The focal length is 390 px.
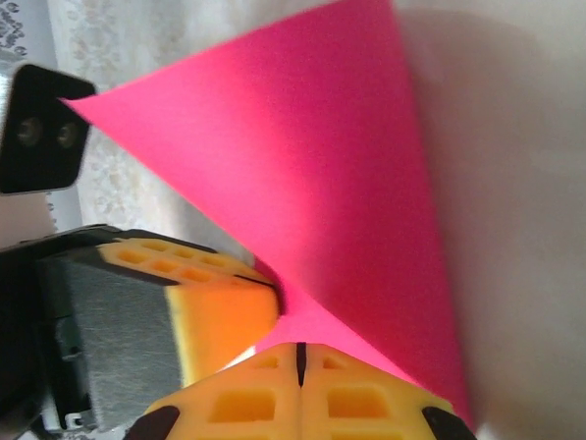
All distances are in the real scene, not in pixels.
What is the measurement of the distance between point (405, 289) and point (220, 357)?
7.0 cm

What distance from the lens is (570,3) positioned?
5.8cm

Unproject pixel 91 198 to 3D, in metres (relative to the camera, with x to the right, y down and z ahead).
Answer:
(-0.259, -0.027, 0.498)

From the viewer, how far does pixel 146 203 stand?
0.913 feet

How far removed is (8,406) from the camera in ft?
0.398

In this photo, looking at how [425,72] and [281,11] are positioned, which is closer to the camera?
[425,72]

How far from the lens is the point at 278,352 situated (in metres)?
0.084

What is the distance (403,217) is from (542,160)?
2.8 centimetres

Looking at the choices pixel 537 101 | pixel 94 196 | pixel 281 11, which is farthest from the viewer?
pixel 94 196

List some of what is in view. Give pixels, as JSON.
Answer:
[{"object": "paper", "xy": [330, 145]}]

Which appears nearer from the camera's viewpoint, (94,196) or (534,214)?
(534,214)

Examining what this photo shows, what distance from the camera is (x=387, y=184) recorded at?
8.1 cm

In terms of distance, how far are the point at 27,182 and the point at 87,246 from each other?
30mm

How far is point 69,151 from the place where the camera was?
14.5 cm

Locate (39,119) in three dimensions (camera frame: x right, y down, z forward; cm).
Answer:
(-8.3, -3.3, 12.6)

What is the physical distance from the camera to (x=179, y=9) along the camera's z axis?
179 mm

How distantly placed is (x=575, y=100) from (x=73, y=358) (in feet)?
0.502

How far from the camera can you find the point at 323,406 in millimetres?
64
